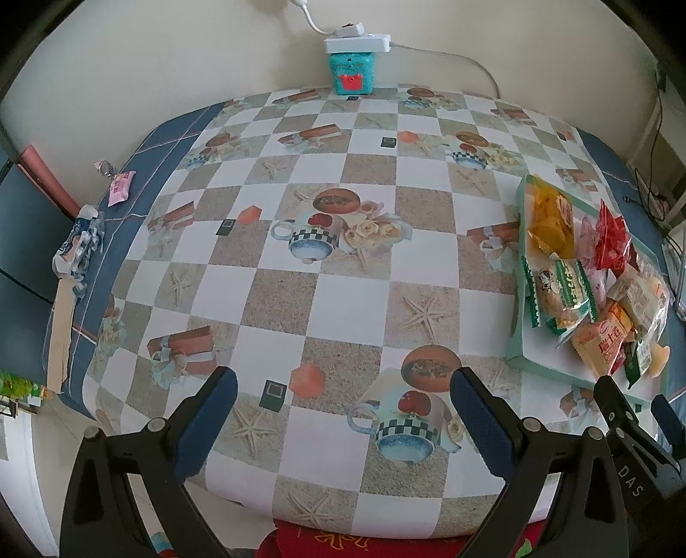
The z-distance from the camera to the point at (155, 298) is 26 centimeters.
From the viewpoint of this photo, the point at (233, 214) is 30 centimeters away.
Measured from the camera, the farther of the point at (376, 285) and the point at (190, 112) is the point at (190, 112).
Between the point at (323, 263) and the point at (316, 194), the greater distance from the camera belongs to the point at (316, 194).
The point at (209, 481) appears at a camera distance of 17 centimeters.
